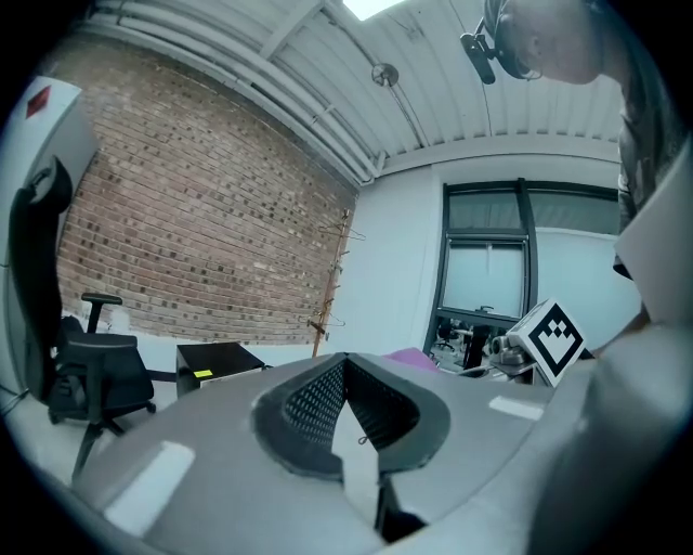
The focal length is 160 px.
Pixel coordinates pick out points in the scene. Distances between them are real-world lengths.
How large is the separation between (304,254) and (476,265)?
5.732ft

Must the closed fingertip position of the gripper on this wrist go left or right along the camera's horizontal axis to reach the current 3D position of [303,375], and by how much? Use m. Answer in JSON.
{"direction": "left", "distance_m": 0.030}

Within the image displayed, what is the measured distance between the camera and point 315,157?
5.199 ft

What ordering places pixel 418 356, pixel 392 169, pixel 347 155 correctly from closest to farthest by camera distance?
pixel 418 356, pixel 347 155, pixel 392 169

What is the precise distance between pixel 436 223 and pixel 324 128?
4.742ft

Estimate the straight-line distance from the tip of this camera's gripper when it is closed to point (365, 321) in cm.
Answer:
162.5

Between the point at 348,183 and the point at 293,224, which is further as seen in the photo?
the point at 348,183

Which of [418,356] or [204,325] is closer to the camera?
[418,356]

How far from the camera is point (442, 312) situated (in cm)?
140.2

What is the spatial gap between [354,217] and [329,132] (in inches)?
42.34

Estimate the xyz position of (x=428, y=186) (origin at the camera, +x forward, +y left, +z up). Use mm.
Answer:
(1567, -905, 983)

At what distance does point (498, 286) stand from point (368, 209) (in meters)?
1.697

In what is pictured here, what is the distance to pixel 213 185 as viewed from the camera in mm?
931

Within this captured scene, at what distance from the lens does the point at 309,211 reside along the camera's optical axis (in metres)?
1.622

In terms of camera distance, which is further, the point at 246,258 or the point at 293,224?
the point at 293,224

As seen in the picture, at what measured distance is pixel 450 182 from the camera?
5.242 feet

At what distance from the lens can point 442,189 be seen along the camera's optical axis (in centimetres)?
156.5

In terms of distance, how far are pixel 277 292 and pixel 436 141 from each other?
2.379m

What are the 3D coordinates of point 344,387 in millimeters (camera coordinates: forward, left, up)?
(97, 1, -75)

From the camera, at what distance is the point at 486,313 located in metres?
1.186

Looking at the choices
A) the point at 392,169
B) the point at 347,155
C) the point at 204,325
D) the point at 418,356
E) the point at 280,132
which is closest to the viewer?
the point at 418,356

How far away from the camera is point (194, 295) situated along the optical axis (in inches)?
36.49

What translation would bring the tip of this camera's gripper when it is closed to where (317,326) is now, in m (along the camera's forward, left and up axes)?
(1.036, 0.215, -0.318)

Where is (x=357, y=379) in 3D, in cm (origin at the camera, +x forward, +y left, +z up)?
(9.1, -0.7, -6.4)

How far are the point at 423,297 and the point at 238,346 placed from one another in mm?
1498

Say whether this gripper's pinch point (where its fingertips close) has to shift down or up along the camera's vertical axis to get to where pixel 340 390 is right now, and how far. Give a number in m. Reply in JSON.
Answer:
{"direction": "down", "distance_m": 0.022}

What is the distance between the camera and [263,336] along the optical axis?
1372mm
